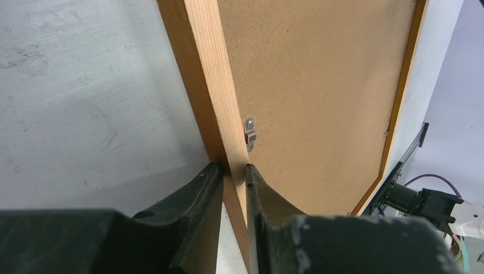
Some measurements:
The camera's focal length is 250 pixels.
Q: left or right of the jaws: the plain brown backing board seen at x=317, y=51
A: Right
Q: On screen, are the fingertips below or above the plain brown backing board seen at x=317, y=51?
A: Below
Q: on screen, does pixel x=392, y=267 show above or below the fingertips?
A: Below
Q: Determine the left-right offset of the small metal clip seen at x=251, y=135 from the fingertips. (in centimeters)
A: Right by 1.2 centimeters
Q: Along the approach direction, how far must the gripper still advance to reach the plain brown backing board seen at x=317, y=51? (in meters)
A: 0.091 meters
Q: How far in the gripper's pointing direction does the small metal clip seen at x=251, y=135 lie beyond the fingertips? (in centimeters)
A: 2.4 centimeters
